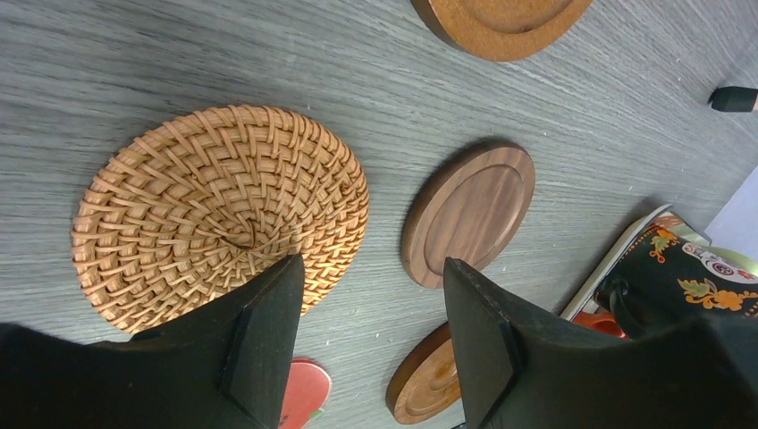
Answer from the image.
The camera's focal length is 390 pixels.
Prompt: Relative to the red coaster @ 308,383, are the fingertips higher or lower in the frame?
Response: The fingertips are higher in the frame.

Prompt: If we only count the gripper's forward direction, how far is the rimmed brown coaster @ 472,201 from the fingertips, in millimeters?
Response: Roughly 48 mm.

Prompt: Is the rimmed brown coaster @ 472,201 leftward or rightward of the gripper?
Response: Should be right.

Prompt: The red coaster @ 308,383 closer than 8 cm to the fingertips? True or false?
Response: False

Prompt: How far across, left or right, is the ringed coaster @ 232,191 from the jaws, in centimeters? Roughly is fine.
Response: For the ringed coaster @ 232,191: 4 cm left.

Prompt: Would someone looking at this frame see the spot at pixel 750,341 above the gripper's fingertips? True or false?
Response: False.

